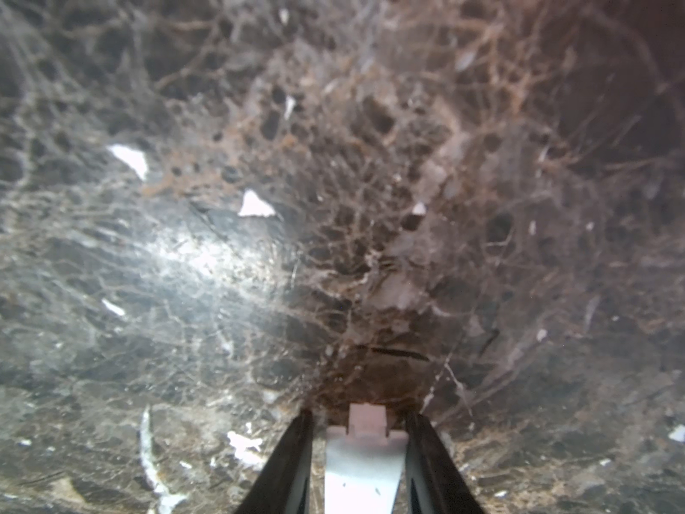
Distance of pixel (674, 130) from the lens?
about 5.8cm
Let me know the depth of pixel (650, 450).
about 9.2cm
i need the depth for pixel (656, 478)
about 9.8cm
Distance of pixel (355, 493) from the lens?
about 9.5cm
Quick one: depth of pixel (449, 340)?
about 8.0cm
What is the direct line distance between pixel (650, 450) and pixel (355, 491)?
about 10.3cm
